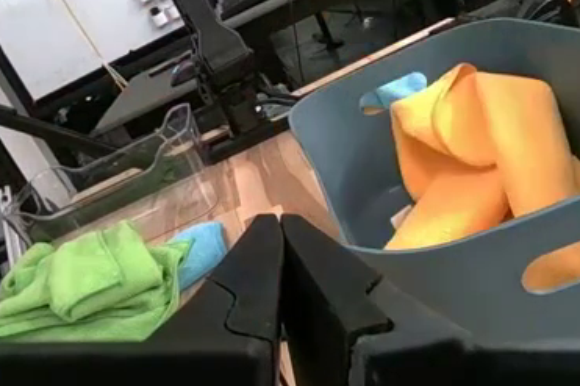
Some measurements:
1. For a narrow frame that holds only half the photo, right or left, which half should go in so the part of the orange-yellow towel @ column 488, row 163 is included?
right
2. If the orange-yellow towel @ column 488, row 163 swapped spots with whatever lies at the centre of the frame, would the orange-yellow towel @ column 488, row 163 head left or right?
left
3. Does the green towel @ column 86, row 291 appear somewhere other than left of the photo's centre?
no
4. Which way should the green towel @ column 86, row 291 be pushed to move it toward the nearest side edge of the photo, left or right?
left
